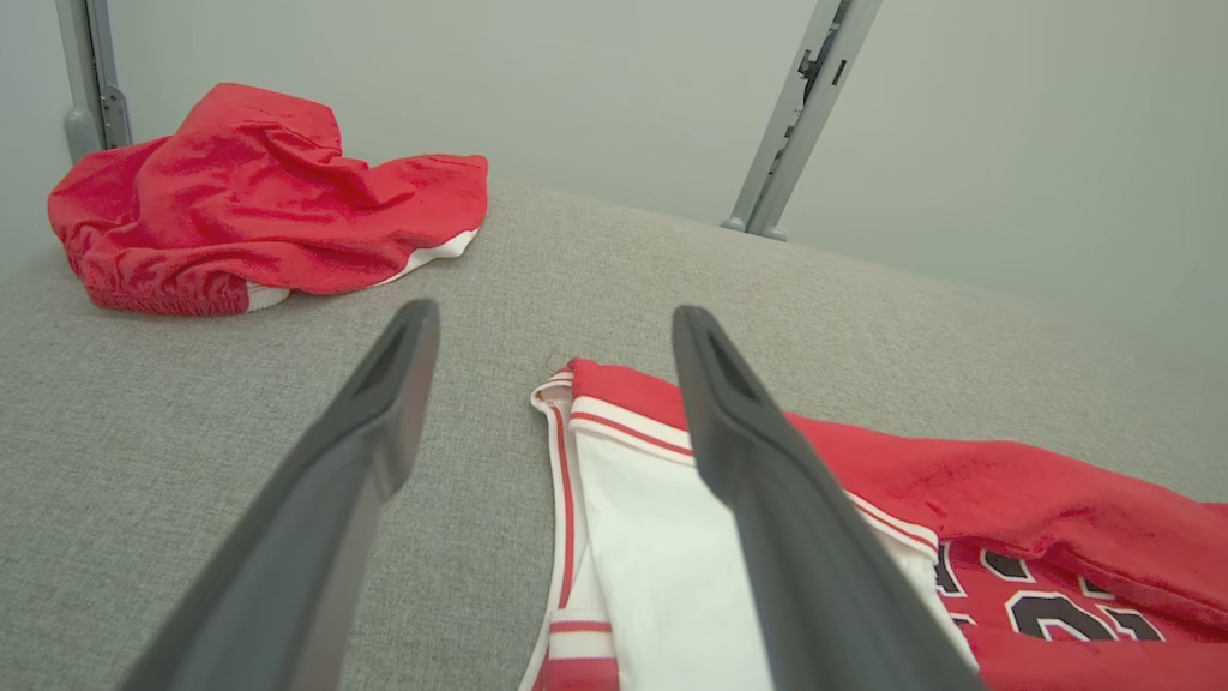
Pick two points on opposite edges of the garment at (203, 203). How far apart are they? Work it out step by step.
Physical size ≈ 25.8 cm
Opposite edges: (57, 233), (448, 154)
Size in pixels = √((448 − 57)² + (233 − 154)²) = 399 px
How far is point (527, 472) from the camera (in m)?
0.26
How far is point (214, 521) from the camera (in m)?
0.22
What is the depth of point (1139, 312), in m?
0.94
